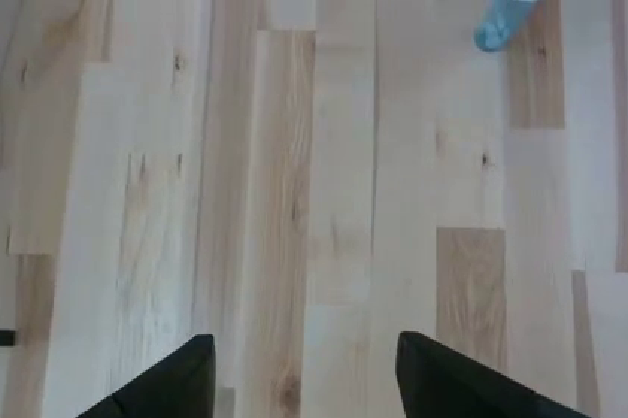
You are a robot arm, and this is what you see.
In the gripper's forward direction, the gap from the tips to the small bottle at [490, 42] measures 28 centimeters.
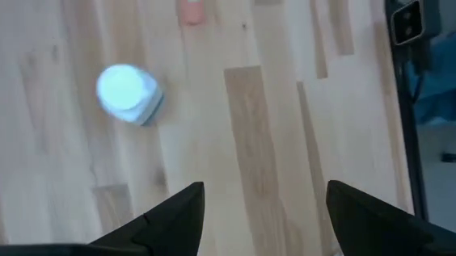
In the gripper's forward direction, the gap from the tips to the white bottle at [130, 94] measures 13 centimeters.
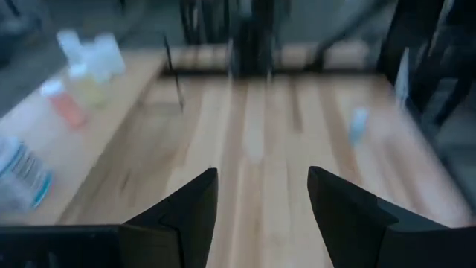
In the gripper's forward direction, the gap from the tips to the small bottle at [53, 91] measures 21 centimeters.
